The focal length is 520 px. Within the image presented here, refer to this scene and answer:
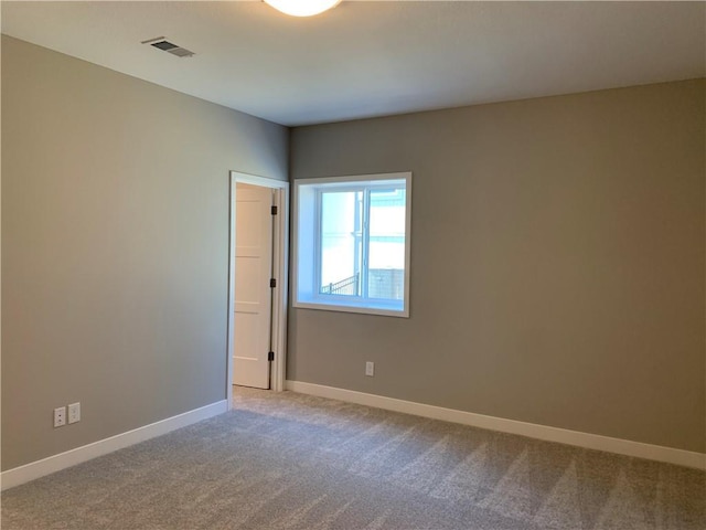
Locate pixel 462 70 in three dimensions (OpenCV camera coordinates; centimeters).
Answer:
(67, -119, 322)

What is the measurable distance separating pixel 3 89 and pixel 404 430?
333 centimetres

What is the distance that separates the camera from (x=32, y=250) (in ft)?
9.72

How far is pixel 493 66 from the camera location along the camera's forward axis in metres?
3.15

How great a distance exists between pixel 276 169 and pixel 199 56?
1736 mm

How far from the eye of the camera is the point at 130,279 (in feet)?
11.5

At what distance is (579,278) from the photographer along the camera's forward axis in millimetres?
3658

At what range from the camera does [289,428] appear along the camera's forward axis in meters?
3.90

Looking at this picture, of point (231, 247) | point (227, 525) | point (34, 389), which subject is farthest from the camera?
point (231, 247)

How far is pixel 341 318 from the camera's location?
4.68m

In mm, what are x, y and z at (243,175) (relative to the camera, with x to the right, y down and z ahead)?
(-913, -748, 4367)

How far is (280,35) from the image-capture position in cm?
275

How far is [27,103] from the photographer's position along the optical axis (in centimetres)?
291

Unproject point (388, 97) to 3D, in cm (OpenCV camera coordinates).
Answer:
(26, -123, 385)

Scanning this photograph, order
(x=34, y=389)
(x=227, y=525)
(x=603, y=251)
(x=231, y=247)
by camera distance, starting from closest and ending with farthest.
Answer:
(x=227, y=525)
(x=34, y=389)
(x=603, y=251)
(x=231, y=247)

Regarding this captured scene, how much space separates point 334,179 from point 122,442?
2.65 metres

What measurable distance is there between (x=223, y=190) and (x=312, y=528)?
8.68ft

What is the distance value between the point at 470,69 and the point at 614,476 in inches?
103

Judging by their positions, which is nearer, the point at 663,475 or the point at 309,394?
the point at 663,475

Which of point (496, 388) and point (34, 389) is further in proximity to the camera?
point (496, 388)

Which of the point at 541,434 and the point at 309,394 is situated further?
the point at 309,394

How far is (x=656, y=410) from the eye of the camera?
344 cm

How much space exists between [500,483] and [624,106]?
2.55 m
